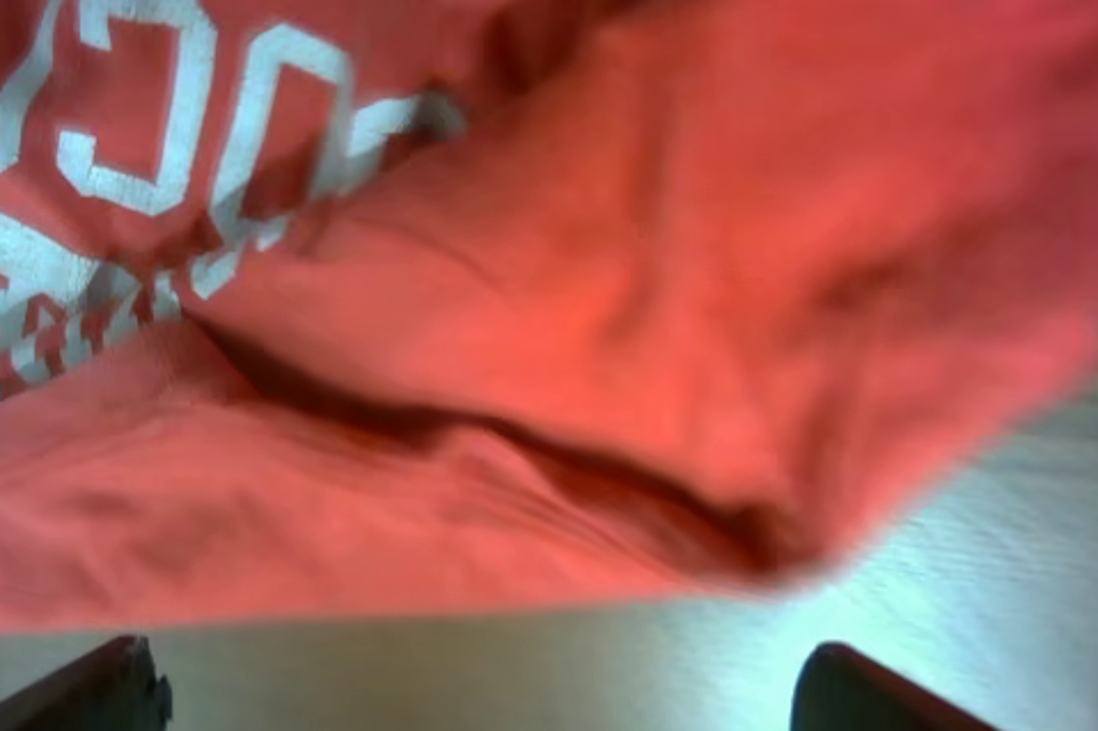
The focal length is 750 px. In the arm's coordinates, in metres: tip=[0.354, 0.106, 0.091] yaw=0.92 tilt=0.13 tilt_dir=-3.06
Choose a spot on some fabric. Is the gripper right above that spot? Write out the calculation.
Fabric: at (317, 305)
Spot straight below the gripper: (509, 444)
Error right in the picture ~ -0.043 m
Error up in the picture ~ 0.031 m
Picture right, in the arm's axes = (cos(yaw), sin(yaw)) = (cos(0.92), sin(0.92)) = (0.606, 0.796)
Picture up, in the arm's axes = (-sin(yaw), cos(yaw)) = (-0.796, 0.606)
Move = error right * picture right + error up * picture up = -0.043 * (0.606, 0.796) + 0.031 * (-0.796, 0.606) = (-0.051, -0.015) m
New position = tip + move = (0.354, 0.106) + (-0.051, -0.015) = (0.303, 0.091) m
Distance to move = sqrt((-0.051)**2 + (-0.015)**2) = 0.053 m
Lined up (within 0.02 m)? 0.053 >= 0.02, so no
